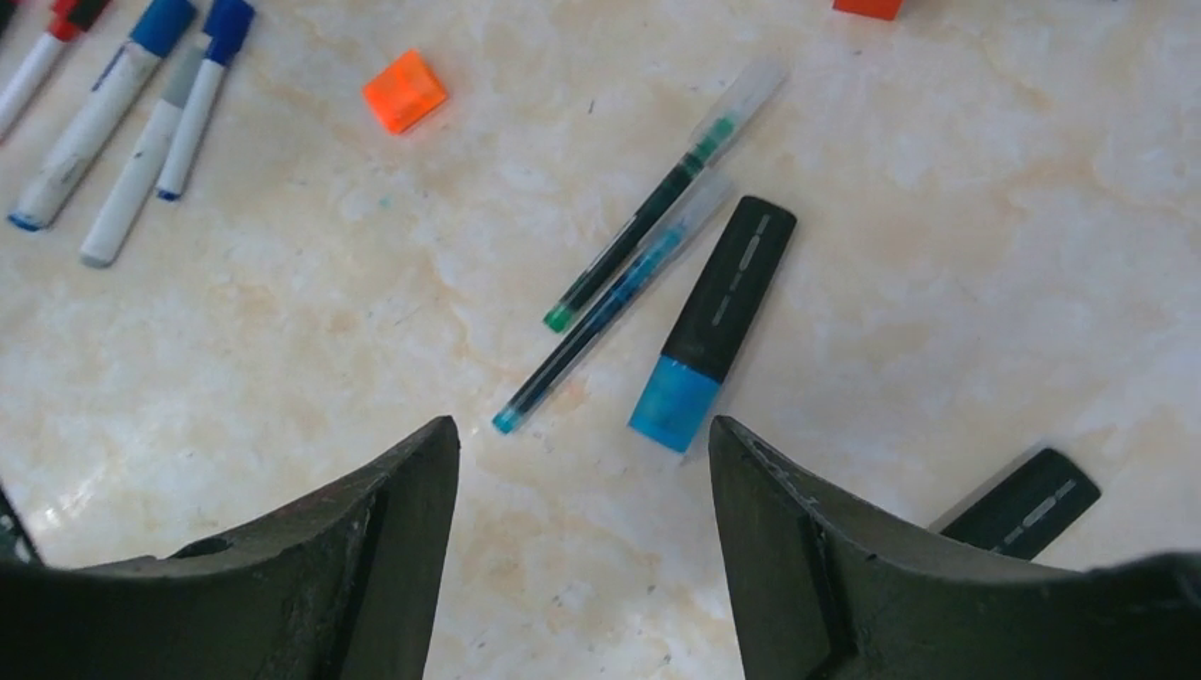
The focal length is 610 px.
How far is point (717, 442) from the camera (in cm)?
14.0
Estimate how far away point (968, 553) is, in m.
0.071
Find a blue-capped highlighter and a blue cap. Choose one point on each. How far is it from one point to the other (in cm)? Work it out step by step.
Blue-capped highlighter: at (718, 312), depth ≈ 23.9 cm
Blue cap: at (681, 390), depth ≈ 24.0 cm
Gap across the image ≈ 3.4 cm
Depth gap = 24.0 - 23.9 = 0.1 cm
Distance = sqrt(gap across the image^2 + depth gap^2) = sqrt(3.4^2 + 0.1^2) = 3.4 cm
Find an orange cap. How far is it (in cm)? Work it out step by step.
Position in the image: (407, 92)
Edge pixels: (376, 114), (431, 72)
Span in the image = sqrt((431 - 376)^2 + (114 - 72)^2) = 69 px
Physical span ≈ 3.1 cm
Distance = focal length * physical span / span in the image = 610 * 3.1 / 69 = 27.4 cm
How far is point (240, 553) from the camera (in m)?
0.069
